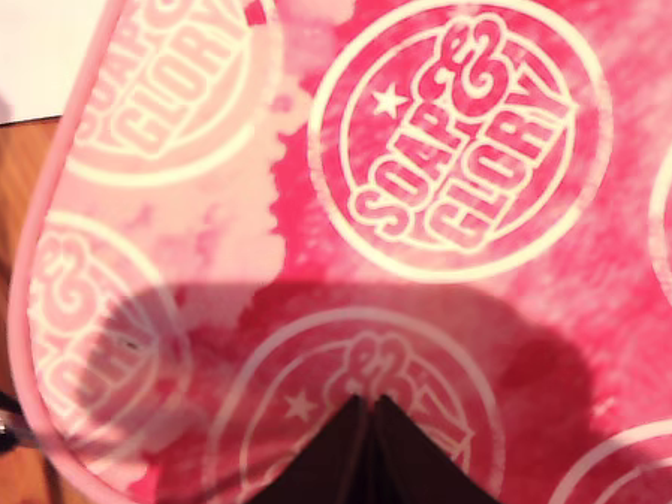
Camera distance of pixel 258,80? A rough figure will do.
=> 148 mm
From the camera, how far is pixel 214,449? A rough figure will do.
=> 135 mm
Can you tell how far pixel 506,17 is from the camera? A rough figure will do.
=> 140 mm
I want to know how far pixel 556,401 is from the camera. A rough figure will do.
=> 126 mm
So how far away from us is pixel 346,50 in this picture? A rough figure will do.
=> 145 mm
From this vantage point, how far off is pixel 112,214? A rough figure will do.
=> 148 mm
